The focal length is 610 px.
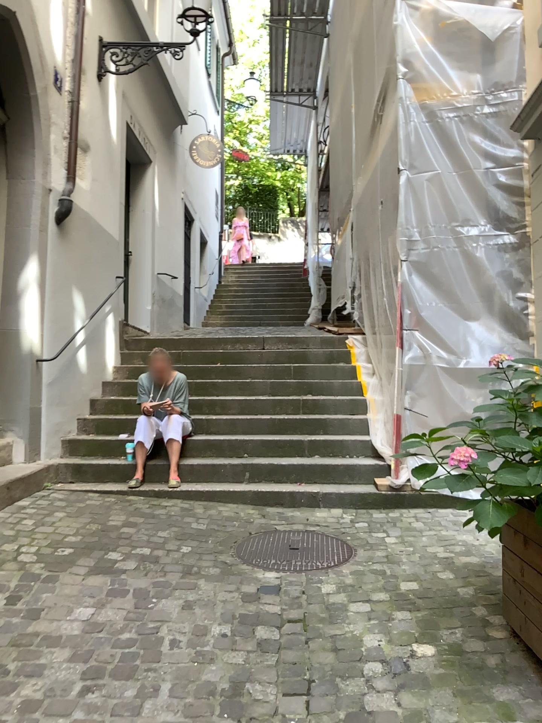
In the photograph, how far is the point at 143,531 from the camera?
364 centimetres

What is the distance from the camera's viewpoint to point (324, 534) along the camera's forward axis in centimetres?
373

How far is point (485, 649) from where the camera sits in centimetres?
224

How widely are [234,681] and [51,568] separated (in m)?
1.31

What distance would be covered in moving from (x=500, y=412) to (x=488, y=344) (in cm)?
253

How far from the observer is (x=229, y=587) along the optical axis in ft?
9.55

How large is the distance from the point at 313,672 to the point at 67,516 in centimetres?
213

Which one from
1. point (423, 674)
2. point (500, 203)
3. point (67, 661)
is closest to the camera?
point (423, 674)

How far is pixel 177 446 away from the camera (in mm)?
4824

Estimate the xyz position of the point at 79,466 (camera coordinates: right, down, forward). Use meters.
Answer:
(-1.58, 0.87, 4.96)

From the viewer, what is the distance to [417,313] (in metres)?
4.55

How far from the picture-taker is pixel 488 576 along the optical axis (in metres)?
2.92

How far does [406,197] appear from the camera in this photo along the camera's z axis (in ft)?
15.4

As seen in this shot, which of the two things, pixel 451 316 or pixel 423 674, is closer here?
pixel 423 674

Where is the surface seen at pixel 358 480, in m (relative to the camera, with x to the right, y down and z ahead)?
(0.70, 0.97, 4.88)

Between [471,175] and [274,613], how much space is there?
3.48 meters

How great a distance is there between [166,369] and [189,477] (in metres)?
0.89

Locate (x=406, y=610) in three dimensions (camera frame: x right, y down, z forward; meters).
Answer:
(0.58, 1.08, 2.61)

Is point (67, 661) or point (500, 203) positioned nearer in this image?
point (67, 661)

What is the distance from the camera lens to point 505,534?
2.27 metres

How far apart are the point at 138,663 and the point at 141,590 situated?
1.99 ft

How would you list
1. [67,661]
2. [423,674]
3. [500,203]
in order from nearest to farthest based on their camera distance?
[423,674]
[67,661]
[500,203]
